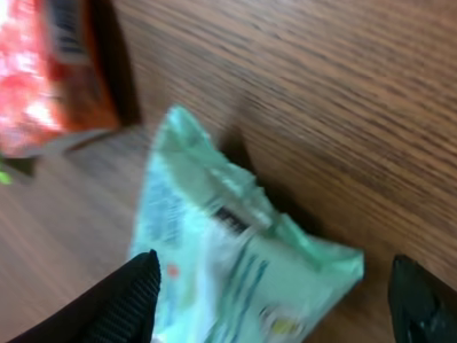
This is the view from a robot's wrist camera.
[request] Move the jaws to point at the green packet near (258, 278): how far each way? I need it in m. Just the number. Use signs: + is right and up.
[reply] [-0.004, -0.004]
